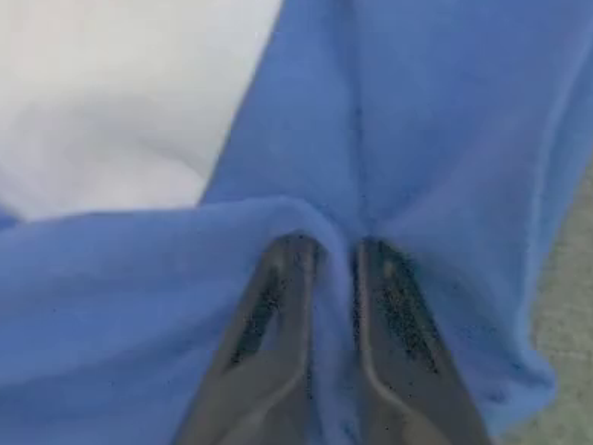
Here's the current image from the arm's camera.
Estimate the camera's range to the spot at pixel 40,98. Give it in cm. Digits only.
11.5
Estimate the camera's range to the spot at pixel 45,5. Give it in cm. Digits only.
11.2
Estimate the camera's range to the spot at pixel 51,8. Give it in cm. Digits only.
11.1
